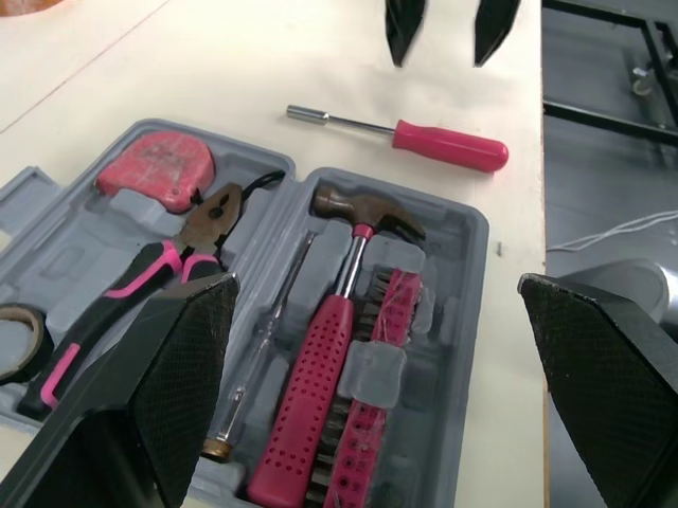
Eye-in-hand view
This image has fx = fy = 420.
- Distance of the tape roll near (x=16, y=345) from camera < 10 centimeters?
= No
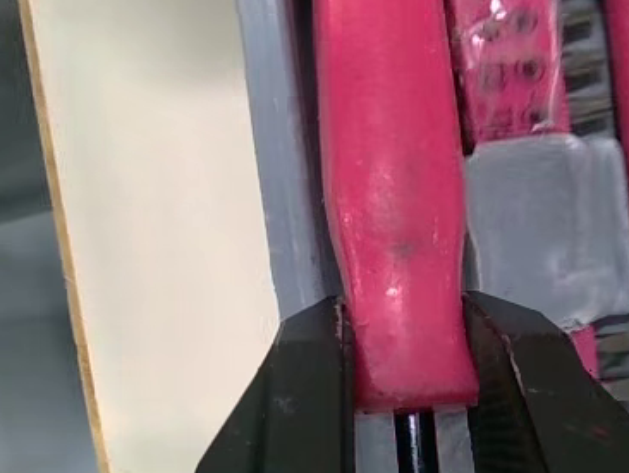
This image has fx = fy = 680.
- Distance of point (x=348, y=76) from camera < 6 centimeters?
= No
